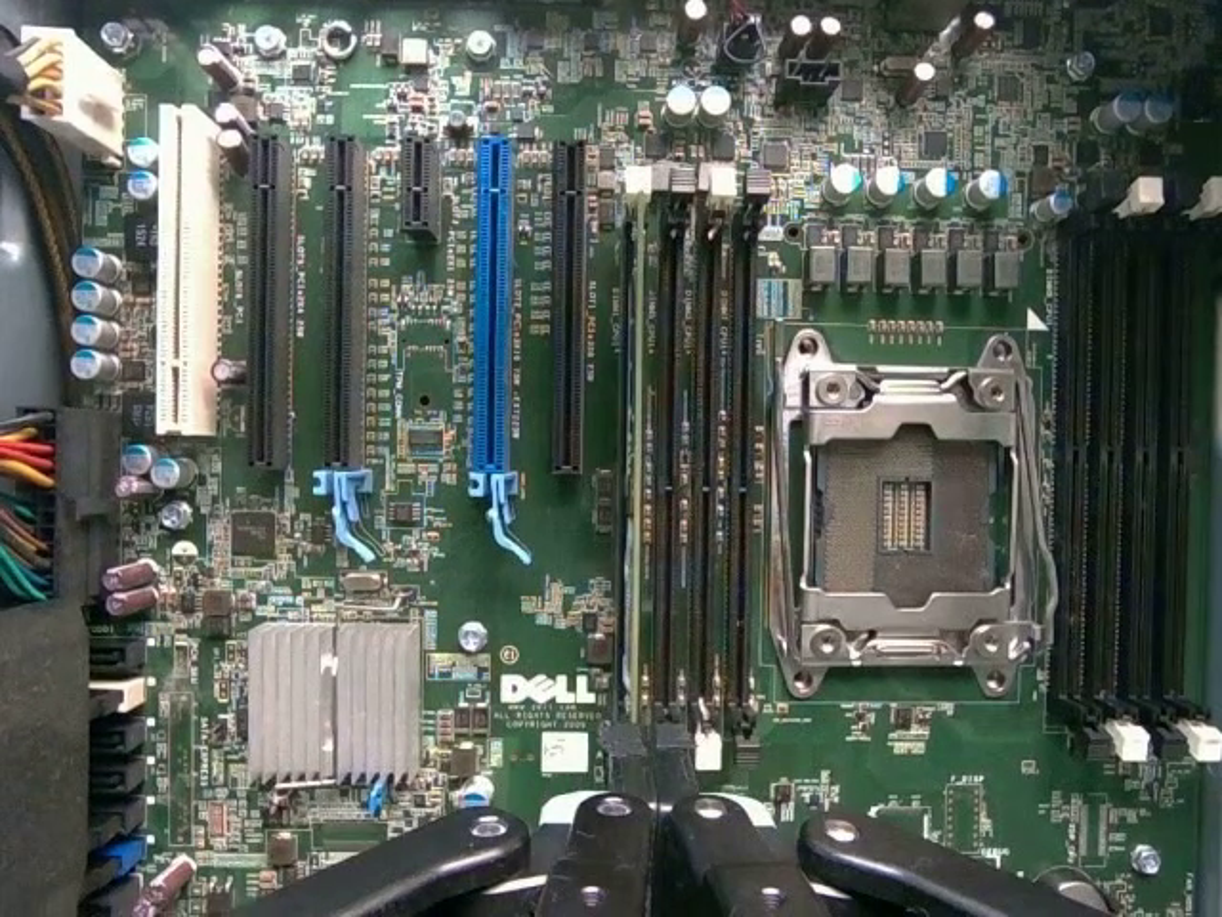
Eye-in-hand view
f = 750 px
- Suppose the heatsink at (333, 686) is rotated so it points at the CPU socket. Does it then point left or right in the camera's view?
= right
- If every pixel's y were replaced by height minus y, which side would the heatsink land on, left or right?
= left
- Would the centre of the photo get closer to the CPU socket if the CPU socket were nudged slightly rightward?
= no
